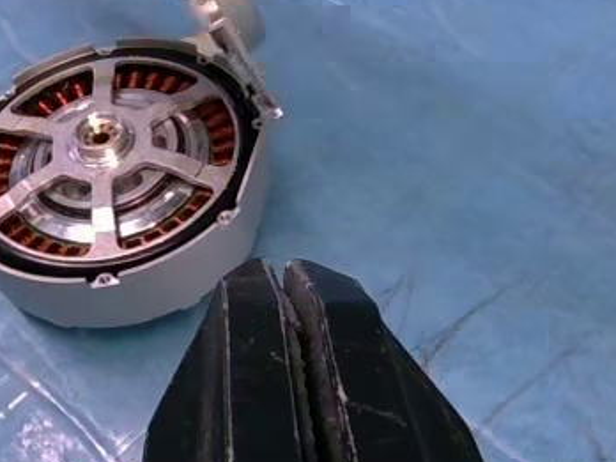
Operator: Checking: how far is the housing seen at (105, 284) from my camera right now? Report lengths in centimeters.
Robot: 16.9 cm
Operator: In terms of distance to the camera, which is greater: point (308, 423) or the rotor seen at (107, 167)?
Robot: the rotor seen at (107, 167)
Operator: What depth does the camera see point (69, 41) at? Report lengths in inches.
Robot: 10.9 in
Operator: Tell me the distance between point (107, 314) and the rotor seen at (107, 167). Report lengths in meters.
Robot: 0.041 m
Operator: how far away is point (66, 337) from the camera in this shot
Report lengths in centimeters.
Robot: 19.4 cm
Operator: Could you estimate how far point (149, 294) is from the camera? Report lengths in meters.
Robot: 0.178 m
